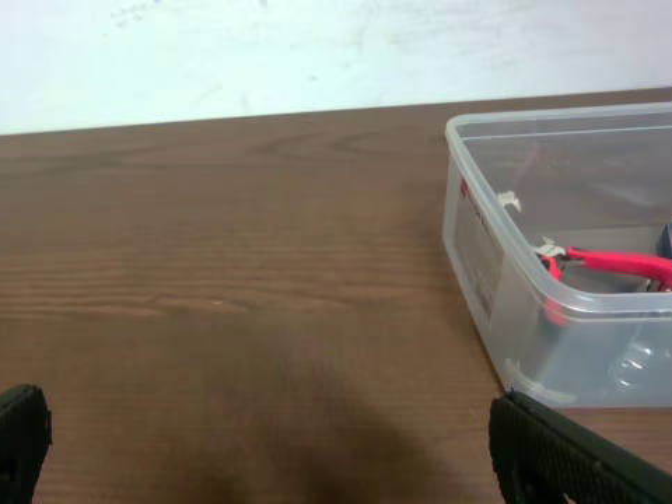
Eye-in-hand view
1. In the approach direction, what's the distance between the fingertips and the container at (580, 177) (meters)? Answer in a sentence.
The forward offset of the container at (580, 177) from the gripper's fingertips along the gripper's axis is 0.258 meters.
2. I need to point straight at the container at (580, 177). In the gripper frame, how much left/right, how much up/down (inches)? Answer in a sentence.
The gripper should go 9.1 inches to the right and 1.0 inches down.
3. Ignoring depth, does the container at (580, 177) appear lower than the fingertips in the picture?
No.
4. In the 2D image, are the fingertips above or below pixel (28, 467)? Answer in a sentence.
The fingertips appear above pixel (28, 467) in the 2D image.
